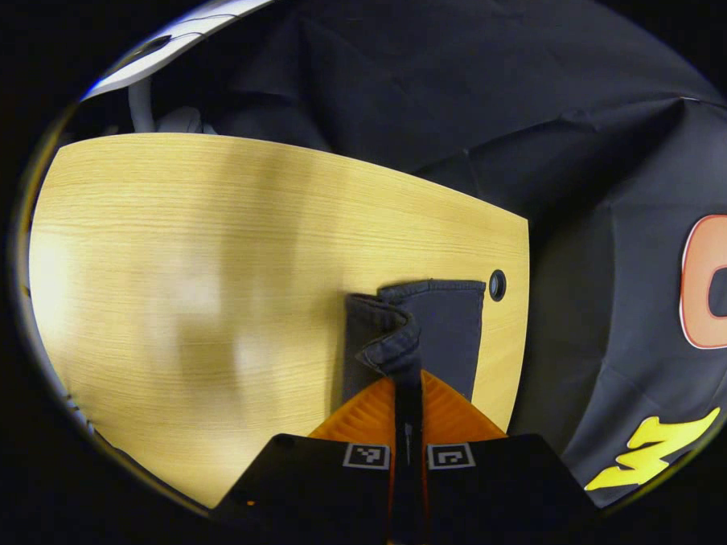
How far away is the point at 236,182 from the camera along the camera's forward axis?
0.189m

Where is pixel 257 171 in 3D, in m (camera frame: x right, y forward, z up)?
(-0.097, 0.198, 0.098)

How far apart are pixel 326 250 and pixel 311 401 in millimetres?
169

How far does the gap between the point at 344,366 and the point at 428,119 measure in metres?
0.656

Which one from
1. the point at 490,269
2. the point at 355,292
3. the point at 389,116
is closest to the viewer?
the point at 355,292

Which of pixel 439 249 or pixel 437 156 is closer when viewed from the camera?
pixel 439 249

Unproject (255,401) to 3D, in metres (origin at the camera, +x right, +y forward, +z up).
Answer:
(-0.106, 0.195, -0.131)

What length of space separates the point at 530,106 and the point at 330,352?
70.2 cm

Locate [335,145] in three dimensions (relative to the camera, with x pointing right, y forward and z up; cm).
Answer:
(-10.3, 70.4, 44.1)

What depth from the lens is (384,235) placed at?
0.882 feet

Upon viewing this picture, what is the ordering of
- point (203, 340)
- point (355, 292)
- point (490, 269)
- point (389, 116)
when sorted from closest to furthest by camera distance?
point (203, 340) < point (355, 292) < point (490, 269) < point (389, 116)

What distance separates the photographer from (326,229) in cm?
23.6

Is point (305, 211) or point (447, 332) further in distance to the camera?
point (447, 332)

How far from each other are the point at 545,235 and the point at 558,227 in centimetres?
3.9

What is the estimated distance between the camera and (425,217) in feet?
0.984

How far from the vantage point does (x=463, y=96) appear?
0.449 m

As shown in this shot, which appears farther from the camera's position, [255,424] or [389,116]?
[389,116]

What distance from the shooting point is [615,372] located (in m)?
0.275

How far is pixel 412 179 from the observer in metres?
0.288

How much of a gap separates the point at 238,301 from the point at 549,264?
54.7 centimetres

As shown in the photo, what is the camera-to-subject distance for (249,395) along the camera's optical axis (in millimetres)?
192

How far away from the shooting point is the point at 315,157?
225 millimetres

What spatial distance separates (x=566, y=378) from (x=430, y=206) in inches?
18.99
